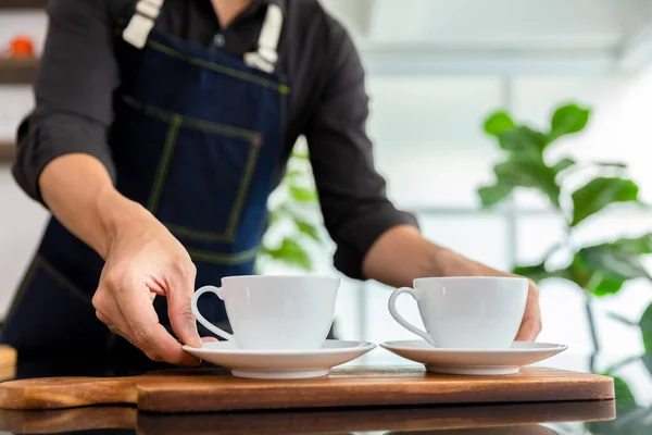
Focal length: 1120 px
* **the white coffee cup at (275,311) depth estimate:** 34.7 inches.
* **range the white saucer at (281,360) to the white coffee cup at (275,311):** 2.5 inches.
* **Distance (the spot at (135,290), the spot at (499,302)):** 11.7 inches.
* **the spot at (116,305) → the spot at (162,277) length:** 1.7 inches.
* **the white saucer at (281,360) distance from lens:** 32.6 inches.
